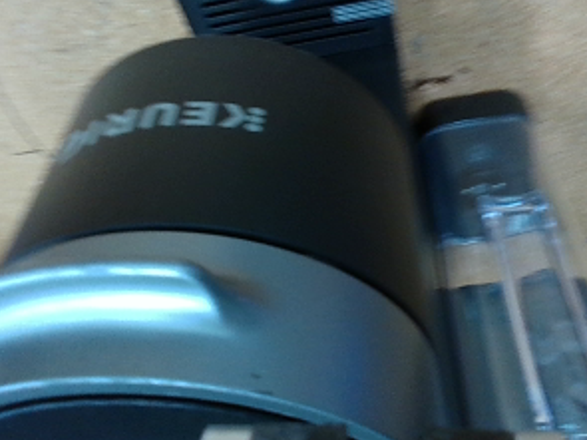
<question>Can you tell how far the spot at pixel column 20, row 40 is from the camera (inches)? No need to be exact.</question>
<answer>16 inches</answer>
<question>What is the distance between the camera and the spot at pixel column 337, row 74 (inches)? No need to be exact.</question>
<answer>7 inches</answer>
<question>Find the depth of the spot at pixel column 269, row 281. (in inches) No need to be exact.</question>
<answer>5 inches</answer>
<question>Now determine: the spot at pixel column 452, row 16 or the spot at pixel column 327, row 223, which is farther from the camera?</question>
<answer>the spot at pixel column 452, row 16</answer>
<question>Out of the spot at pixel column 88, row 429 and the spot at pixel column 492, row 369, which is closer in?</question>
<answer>the spot at pixel column 88, row 429</answer>
